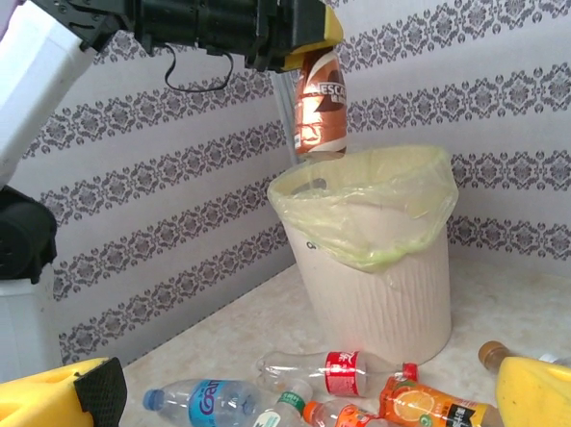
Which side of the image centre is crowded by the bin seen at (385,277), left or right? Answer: right
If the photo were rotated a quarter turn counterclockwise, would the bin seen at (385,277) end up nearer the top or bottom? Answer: top
